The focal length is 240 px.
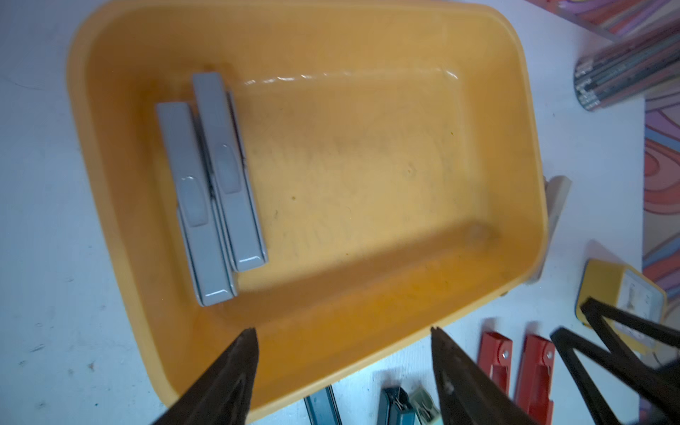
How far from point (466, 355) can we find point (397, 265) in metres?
0.189

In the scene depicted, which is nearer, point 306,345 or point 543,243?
point 306,345

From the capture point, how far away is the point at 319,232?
234mm

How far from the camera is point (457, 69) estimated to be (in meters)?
0.284

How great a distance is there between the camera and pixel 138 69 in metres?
0.160

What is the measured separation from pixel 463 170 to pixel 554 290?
0.242 metres

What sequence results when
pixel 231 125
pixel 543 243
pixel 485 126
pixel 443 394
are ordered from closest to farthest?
pixel 443 394, pixel 231 125, pixel 543 243, pixel 485 126

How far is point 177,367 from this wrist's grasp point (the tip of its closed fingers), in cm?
12.3

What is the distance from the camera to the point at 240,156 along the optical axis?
0.185 m

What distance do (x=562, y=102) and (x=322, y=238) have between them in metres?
0.416

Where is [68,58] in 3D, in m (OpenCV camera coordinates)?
(-0.138, -0.071, 0.121)

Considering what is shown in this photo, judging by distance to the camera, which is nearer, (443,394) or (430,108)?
(443,394)

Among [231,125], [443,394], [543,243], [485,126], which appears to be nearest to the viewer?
[443,394]

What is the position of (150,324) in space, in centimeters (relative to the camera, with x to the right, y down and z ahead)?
(-10.8, 6.2, 13.5)

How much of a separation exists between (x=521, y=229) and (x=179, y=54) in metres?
0.352

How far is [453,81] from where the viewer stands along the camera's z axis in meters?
0.288

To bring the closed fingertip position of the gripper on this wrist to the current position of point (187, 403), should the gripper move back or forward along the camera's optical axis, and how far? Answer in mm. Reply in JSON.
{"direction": "back", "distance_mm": 35}

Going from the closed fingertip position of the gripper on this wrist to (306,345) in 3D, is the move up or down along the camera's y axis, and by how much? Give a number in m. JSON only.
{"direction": "down", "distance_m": 0.055}

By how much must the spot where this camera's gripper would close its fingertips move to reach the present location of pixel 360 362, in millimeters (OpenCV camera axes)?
(15, 56, 81)

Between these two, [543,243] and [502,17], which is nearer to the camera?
[502,17]

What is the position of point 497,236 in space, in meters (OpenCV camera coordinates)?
(0.192, 0.032, 0.290)

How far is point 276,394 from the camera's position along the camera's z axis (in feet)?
0.520

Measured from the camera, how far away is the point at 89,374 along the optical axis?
17.8 centimetres

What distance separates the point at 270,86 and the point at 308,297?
0.190 m

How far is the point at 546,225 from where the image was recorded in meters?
0.247

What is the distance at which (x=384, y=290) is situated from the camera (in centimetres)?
24.7
